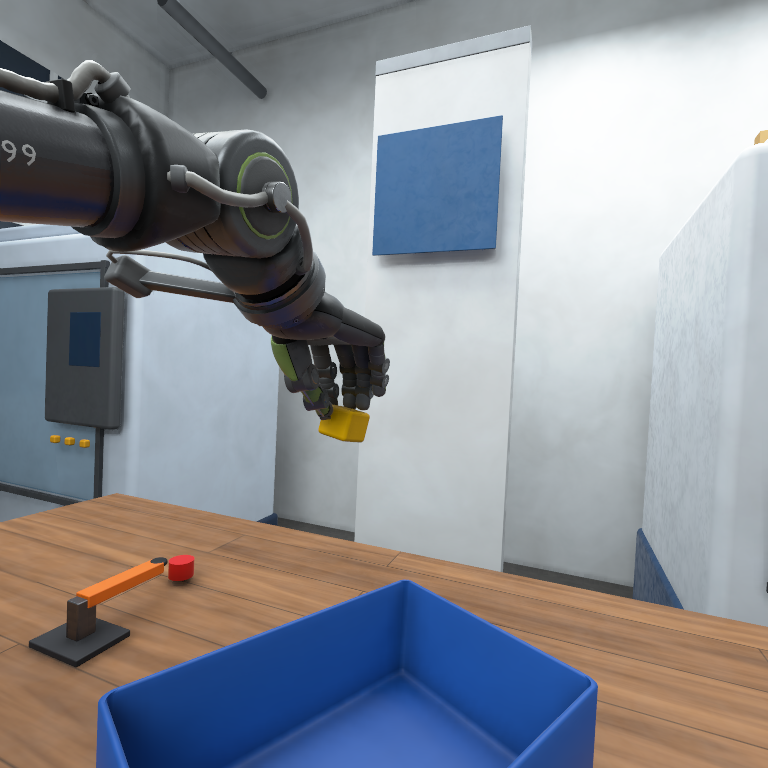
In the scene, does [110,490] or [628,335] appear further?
[628,335]

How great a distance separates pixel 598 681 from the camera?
608 millimetres

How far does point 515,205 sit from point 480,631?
1266 mm

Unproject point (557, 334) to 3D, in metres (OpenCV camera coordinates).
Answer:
(1.134, -0.324, 2.915)

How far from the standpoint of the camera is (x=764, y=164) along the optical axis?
1309mm

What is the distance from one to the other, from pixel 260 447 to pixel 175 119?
3343 millimetres

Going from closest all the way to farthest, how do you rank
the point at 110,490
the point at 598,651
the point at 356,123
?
1. the point at 598,651
2. the point at 110,490
3. the point at 356,123

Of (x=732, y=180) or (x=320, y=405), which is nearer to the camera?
(x=320, y=405)

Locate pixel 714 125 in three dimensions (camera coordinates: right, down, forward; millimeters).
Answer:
(1920, -1502, 2591)

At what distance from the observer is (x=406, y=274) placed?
1539 mm

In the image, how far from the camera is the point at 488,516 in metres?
1.440

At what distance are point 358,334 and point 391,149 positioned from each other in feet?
4.437

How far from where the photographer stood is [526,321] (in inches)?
117.57

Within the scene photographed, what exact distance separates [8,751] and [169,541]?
0.565 metres

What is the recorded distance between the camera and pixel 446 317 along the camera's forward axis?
148.8 cm

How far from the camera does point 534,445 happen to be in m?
2.973

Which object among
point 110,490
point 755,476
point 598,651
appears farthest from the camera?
point 110,490

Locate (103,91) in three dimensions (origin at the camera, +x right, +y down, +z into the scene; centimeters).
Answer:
(-11.5, -11.9, 18.2)

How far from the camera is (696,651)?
68.8 cm

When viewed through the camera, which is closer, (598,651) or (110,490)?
(598,651)

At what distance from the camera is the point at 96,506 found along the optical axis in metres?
1.229

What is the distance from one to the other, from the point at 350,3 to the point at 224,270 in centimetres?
410.0

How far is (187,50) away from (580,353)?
4.159 m
